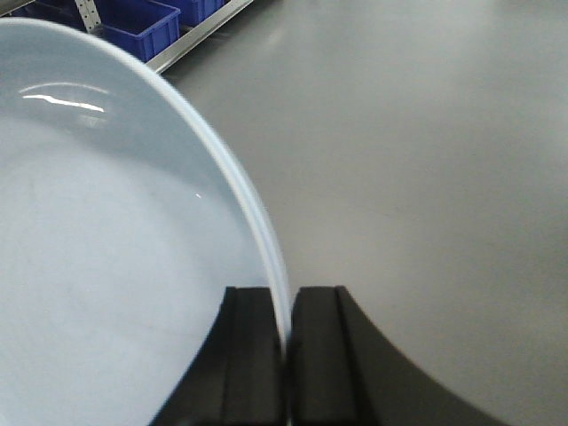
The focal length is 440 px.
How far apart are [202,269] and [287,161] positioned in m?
1.43

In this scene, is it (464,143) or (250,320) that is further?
(464,143)

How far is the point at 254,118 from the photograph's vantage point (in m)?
1.72

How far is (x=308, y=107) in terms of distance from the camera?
5.636ft

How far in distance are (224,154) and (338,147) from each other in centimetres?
150.8

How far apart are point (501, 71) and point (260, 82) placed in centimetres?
96.6

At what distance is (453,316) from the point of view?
1.26 m

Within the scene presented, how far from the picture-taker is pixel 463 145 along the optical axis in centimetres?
158.1

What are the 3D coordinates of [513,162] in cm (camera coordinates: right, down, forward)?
(78.1, -12.1, 150.3)

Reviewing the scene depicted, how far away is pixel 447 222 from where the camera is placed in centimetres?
140.2

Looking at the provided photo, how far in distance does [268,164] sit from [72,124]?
1.43 meters

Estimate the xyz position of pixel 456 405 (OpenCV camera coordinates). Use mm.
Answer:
(26, 32, 68)

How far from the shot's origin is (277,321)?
0.10 m

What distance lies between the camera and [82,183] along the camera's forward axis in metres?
0.15

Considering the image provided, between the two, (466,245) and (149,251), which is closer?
(149,251)

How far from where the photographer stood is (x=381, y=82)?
5.944 ft

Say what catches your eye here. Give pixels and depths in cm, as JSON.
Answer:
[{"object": "pale bluish-white plate", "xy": [107, 267], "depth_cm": 14.6}]

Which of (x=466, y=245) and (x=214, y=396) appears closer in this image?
(x=214, y=396)
